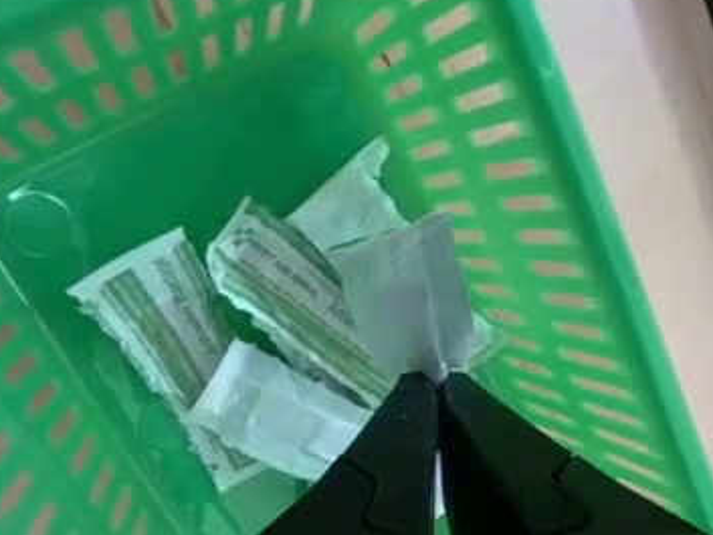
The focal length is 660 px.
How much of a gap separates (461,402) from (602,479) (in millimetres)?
28

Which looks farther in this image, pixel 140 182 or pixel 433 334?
pixel 140 182

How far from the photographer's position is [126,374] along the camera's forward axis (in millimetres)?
146

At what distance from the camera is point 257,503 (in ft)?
0.514

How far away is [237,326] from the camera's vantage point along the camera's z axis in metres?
0.148

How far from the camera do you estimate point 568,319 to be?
132 millimetres

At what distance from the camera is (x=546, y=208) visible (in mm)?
119

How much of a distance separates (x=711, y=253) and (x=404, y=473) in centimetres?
15.4

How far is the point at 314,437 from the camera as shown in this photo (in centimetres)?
14.6

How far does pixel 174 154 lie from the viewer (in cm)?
14.4

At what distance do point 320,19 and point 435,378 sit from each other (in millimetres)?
81

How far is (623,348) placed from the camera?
0.120 m

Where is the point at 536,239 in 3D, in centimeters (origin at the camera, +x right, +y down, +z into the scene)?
(3.5, -0.5, 12.7)

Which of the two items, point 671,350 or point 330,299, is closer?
point 330,299

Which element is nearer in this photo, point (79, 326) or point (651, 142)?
point (79, 326)

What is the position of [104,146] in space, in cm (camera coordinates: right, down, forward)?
(-5.2, -2.5, 14.1)

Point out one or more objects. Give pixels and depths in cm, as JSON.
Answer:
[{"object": "white sachet", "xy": [409, 297], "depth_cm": 11.8}]

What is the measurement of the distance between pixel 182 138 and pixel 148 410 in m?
0.061
